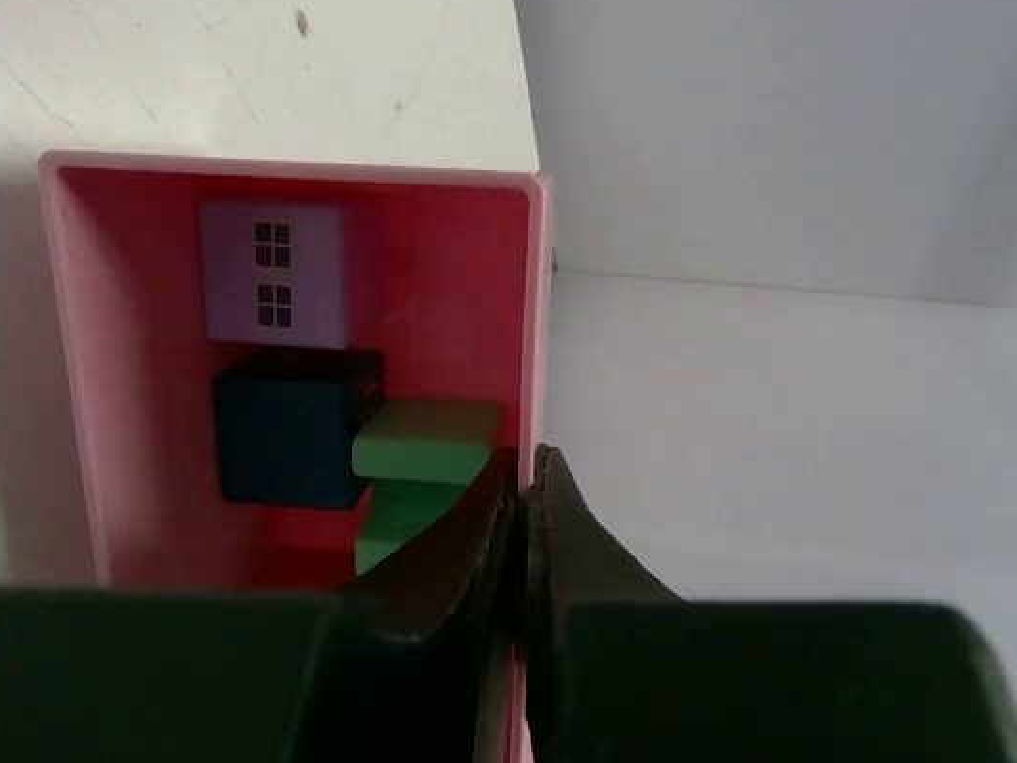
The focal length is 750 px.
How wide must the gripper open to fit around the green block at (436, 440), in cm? 2.9cm
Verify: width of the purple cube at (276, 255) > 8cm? No
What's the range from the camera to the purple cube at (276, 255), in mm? 143mm
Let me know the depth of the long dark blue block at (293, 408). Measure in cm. 15.2cm
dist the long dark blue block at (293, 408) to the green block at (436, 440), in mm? 30mm
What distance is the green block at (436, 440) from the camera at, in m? 0.156m
